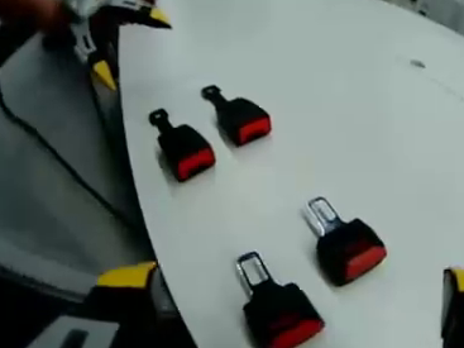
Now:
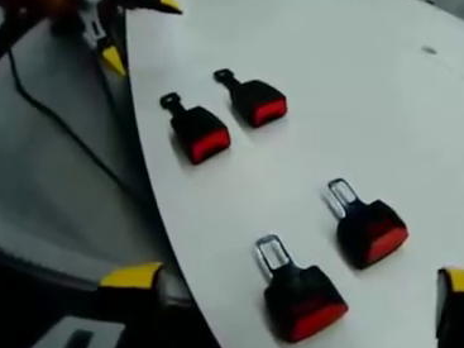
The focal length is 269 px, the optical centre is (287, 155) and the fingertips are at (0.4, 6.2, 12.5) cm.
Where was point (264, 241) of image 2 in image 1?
[245, 258]
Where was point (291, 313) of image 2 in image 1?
[269, 328]
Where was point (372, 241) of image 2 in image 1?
[350, 259]
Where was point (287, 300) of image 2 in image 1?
[266, 315]
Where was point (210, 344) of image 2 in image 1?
out of view
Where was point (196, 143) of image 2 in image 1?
[182, 161]
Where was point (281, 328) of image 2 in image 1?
[260, 342]
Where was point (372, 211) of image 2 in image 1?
[351, 230]
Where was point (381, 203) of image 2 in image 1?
[360, 221]
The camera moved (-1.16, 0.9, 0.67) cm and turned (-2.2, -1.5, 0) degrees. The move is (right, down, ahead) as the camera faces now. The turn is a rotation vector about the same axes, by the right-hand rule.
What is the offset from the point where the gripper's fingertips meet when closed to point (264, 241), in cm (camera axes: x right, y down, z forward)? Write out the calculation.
In image 1: (245, 258)
Lens distortion: too large to triangulate
Estimated depth ≈ 21.4 cm
Right of the camera ≈ -1.9 cm
Down from the camera ≈ 7.0 cm
From the fingertips = (right, down, depth) - fingertips = (-1.9, 7.0, 21.4) - (0.4, 6.2, 12.5) = (-2.3, 0.8, 8.9) cm
Between the fingers? no
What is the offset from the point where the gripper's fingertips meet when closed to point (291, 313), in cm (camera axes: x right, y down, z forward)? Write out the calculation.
In image 1: (269, 328)
Lens distortion: too large to triangulate
Estimated depth ≈ 16.2 cm
Right of the camera ≈ 0.3 cm
Down from the camera ≈ 10.8 cm
From the fingertips = (right, down, depth) - fingertips = (0.3, 10.8, 16.2) - (0.4, 6.2, 12.5) = (-0.1, 4.6, 3.7) cm
Between the fingers? no
